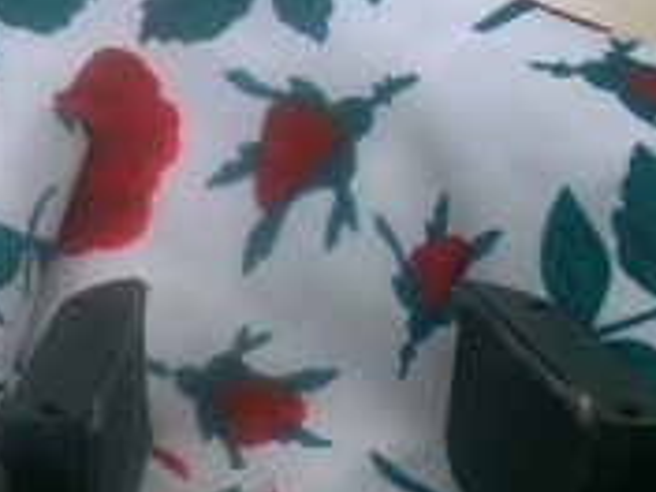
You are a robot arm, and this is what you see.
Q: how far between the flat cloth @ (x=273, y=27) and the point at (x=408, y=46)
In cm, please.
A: 2.0 cm
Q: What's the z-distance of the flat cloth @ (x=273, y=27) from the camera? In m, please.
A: 0.125 m
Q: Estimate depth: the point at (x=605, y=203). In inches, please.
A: 4.1 in
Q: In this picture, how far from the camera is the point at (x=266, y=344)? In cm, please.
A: 9.7 cm
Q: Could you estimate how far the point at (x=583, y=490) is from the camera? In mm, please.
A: 68 mm
